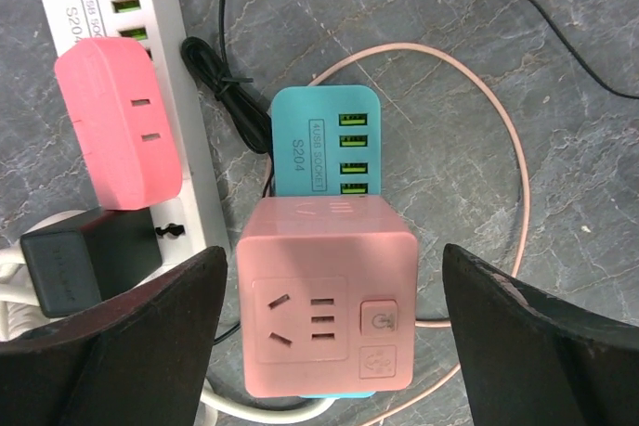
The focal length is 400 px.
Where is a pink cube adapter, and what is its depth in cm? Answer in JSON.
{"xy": [327, 251], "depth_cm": 12.7}
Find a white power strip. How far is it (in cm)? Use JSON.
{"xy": [95, 8], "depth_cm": 17.3}
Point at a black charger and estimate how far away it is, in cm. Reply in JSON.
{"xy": [92, 254], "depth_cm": 14.9}
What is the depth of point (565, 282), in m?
0.23
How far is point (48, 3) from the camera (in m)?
0.17
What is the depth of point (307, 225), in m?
0.14
